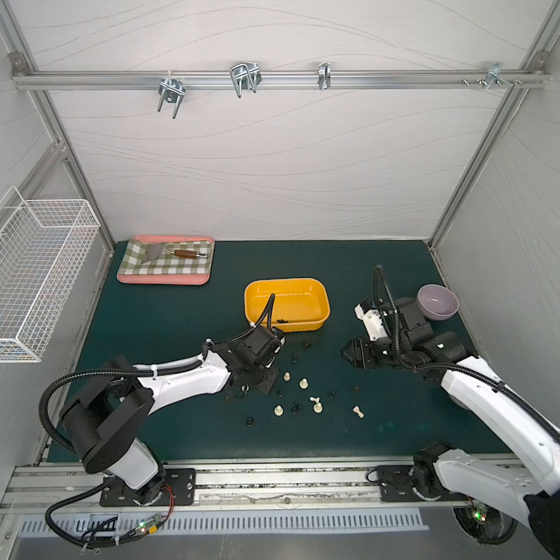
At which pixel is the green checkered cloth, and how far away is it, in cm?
(166, 262), 117.3 cm
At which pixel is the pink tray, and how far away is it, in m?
(147, 279), 1.129 m
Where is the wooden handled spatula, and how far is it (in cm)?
(153, 250), 120.7 cm
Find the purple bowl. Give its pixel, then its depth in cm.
(434, 302), 104.9 cm
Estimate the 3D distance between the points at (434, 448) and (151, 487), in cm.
55.9
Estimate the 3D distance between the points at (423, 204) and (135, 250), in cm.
99.5
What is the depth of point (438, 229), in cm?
121.0
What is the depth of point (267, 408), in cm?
85.2
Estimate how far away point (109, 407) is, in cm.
48.3
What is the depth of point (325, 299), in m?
1.012
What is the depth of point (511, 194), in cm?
90.9
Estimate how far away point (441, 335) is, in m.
0.583
